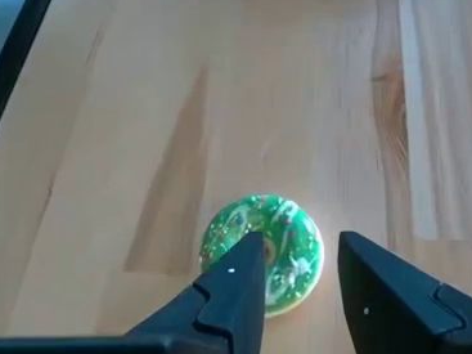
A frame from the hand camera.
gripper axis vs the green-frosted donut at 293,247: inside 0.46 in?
no
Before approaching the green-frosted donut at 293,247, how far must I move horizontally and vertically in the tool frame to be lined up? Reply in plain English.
To line the gripper up with the green-frosted donut at 293,247 in its own frame, it should move 0.001 m left and 0.024 m down.
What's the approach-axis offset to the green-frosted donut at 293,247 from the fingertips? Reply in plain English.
The axial distance from the jaws to the green-frosted donut at 293,247 is 0.042 m.
